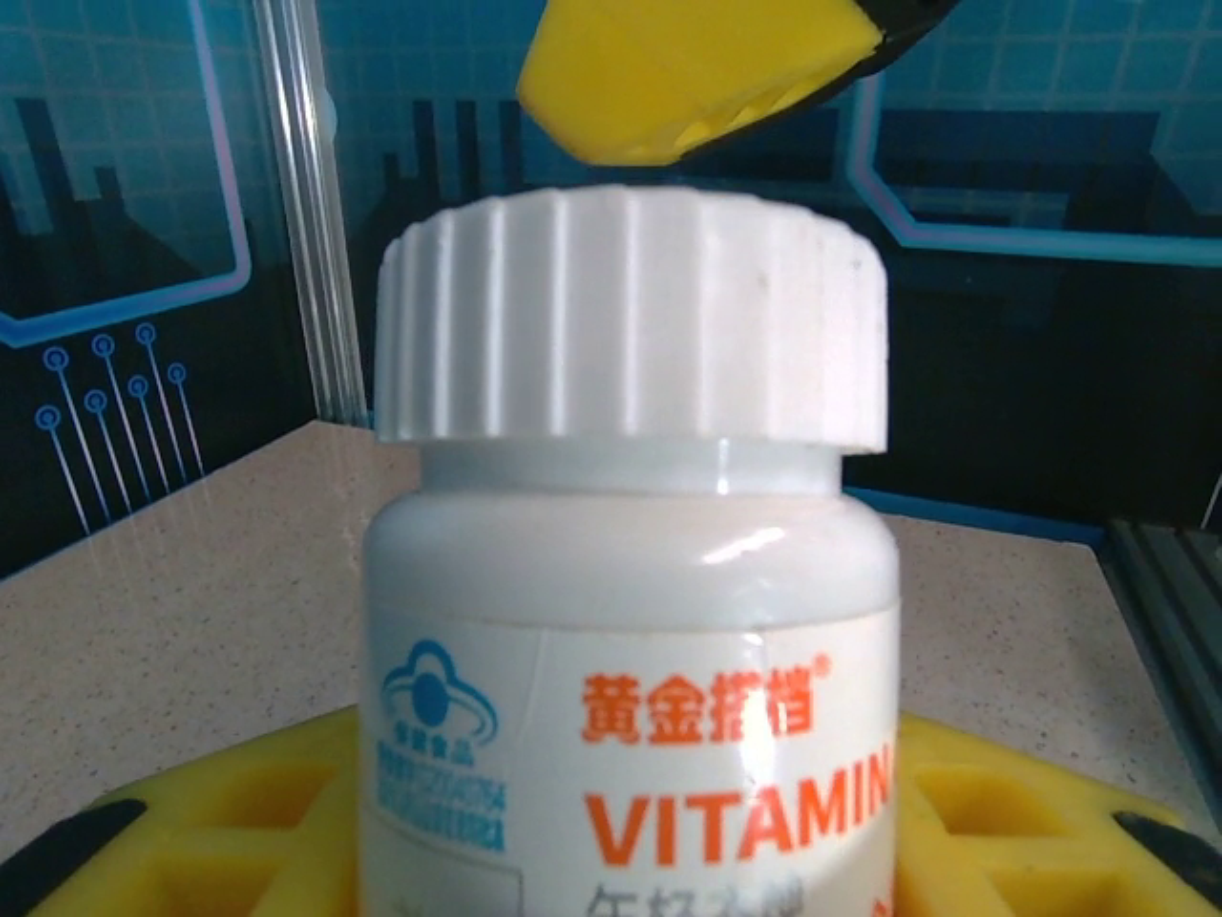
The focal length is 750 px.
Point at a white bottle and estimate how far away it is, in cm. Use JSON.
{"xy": [631, 696], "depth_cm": 4.6}
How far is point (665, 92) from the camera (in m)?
0.114
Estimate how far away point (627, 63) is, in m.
0.113
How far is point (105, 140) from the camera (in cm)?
54.5
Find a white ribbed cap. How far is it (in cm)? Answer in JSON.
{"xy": [621, 314], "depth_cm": 4.7}
